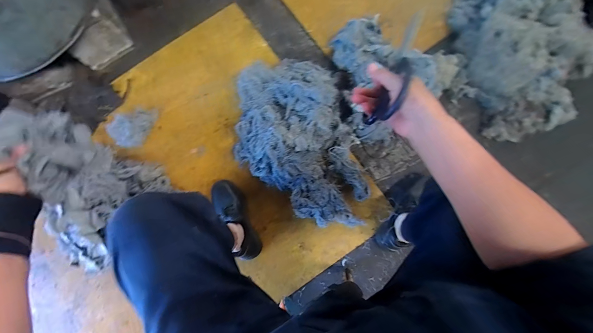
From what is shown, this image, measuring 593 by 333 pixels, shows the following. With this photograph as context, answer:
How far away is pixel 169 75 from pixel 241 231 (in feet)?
2.15

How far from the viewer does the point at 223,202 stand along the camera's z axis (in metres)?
0.81

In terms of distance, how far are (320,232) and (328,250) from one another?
60mm

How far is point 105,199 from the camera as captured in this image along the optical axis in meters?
0.72

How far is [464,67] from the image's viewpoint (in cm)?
85.5

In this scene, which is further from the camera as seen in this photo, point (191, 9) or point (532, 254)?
point (191, 9)

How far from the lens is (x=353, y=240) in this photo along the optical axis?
0.80 meters

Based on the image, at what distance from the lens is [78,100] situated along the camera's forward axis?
0.93 m

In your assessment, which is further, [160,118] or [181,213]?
[160,118]

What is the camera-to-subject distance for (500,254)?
0.952 ft

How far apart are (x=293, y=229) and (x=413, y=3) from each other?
0.93 m

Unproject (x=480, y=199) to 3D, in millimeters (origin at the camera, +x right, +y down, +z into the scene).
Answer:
(222, 40, 307)

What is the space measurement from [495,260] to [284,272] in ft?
2.02

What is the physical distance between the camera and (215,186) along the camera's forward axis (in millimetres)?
826

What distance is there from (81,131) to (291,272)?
64.4 cm

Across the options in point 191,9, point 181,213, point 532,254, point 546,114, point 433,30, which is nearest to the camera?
point 532,254

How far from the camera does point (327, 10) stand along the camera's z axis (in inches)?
38.09

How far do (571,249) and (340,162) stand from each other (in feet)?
1.90

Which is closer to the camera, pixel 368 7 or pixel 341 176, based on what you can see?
pixel 341 176

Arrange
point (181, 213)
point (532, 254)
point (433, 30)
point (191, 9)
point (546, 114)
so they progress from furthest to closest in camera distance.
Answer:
1. point (191, 9)
2. point (433, 30)
3. point (546, 114)
4. point (181, 213)
5. point (532, 254)

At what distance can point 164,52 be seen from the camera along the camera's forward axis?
0.97m

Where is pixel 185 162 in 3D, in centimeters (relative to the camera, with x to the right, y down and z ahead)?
(-38.7, -1.3, 88.5)

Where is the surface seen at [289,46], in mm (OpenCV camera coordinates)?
(-27, -452, 956)
